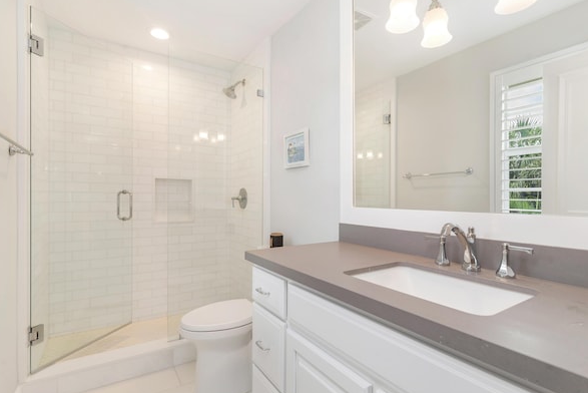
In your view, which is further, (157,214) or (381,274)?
(157,214)

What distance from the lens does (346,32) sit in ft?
5.39

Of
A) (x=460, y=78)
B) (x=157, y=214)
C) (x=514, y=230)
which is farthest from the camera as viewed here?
(x=157, y=214)

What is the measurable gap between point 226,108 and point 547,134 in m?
2.31

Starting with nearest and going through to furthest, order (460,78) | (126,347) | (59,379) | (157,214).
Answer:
(460,78), (59,379), (126,347), (157,214)

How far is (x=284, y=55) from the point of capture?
7.31 ft

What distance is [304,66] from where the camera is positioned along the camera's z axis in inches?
78.8

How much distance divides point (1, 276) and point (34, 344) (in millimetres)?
634

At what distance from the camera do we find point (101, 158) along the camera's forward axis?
247 centimetres

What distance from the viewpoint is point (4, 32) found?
1500mm

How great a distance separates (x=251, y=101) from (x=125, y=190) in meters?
1.38

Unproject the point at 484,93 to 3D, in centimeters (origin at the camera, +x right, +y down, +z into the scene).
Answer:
(71, -38, 108)

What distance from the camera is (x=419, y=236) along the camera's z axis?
1233mm

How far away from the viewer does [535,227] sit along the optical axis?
914 mm

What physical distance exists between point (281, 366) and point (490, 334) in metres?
0.77

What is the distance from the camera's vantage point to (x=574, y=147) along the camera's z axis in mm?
863

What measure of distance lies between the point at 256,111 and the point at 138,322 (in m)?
2.18

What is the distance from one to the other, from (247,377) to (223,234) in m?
1.16

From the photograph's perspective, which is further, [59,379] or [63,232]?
[63,232]

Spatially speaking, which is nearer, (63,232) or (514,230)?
(514,230)

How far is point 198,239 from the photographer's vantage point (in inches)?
96.8

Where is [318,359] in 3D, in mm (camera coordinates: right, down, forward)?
(73, 491, 860)

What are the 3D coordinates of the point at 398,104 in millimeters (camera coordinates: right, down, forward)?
(507, -445, 1409)
